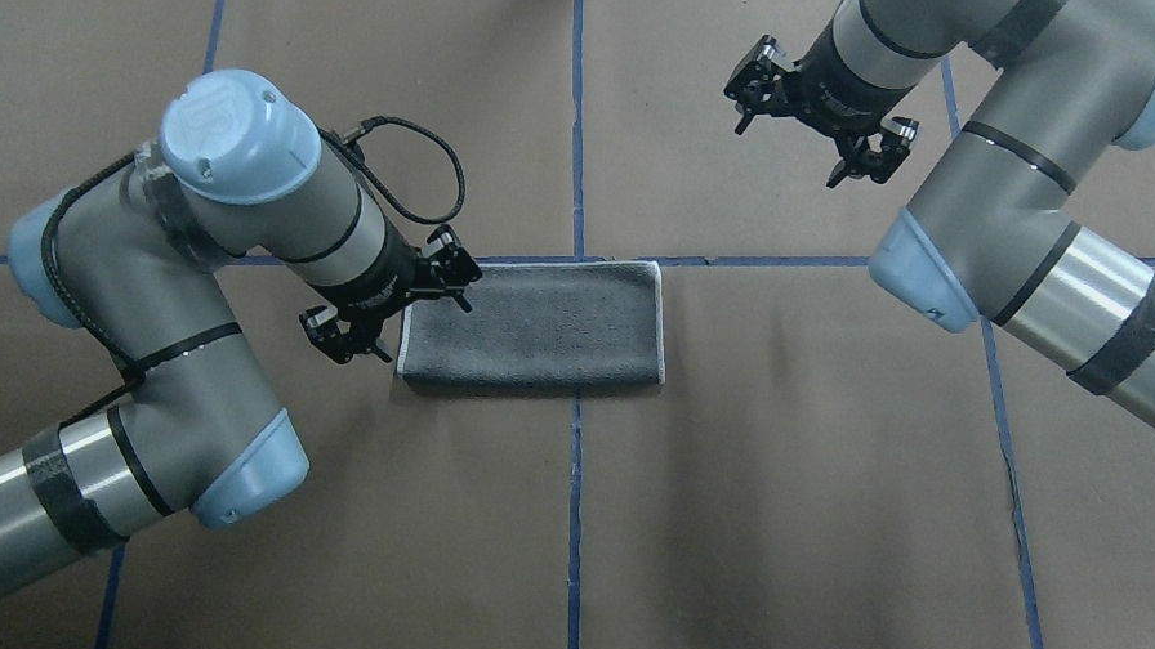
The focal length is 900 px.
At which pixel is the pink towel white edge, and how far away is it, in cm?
(533, 322), 86.2 cm
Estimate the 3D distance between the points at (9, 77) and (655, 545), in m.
0.850
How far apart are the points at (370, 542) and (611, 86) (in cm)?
53.9
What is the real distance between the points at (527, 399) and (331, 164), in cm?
34.2
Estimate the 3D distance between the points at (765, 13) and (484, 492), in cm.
62.2
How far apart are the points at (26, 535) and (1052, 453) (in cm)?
80.6
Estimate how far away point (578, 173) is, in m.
0.933
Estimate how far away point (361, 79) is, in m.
0.974
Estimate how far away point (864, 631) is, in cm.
77.4
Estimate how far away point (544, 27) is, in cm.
99.5
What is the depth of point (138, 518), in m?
0.538
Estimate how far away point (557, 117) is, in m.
0.955
